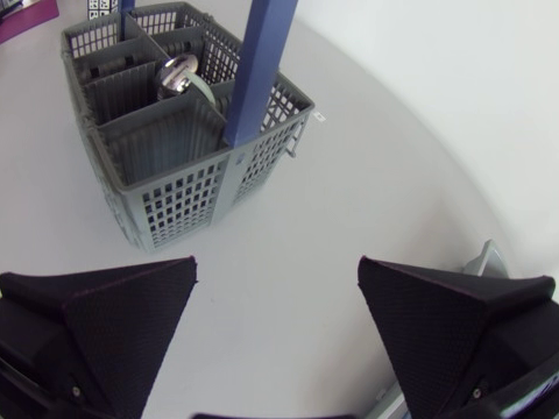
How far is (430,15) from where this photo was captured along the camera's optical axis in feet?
1.19

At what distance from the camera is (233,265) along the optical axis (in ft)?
0.77

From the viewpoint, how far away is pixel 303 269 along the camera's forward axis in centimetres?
25.5

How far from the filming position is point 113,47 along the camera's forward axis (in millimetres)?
173

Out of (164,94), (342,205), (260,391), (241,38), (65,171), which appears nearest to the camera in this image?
(164,94)

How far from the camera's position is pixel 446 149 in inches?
19.49

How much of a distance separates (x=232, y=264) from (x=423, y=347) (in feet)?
0.62

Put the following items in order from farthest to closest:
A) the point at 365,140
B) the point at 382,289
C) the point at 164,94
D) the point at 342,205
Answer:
the point at 365,140 > the point at 342,205 > the point at 164,94 > the point at 382,289

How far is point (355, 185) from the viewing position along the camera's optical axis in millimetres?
333

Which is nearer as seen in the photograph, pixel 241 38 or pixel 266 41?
pixel 266 41

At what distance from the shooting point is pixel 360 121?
411 millimetres

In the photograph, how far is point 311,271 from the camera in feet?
0.84

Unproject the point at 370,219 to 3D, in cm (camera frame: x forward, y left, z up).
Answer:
(31.5, -11.3, -1.3)

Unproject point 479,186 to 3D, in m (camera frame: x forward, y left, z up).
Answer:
(0.481, -0.458, 0.046)

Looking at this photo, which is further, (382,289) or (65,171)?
(65,171)

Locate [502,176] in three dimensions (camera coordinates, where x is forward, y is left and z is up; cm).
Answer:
(42.7, -49.2, 6.5)

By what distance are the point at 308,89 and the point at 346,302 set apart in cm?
33.1

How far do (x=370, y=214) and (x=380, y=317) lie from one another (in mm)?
241

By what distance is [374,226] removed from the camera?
1.024 ft

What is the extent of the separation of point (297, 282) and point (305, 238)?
0.160 feet

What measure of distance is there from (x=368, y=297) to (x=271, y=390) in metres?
0.15

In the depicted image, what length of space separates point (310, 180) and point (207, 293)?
0.17 m

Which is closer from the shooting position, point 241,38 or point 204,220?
point 204,220
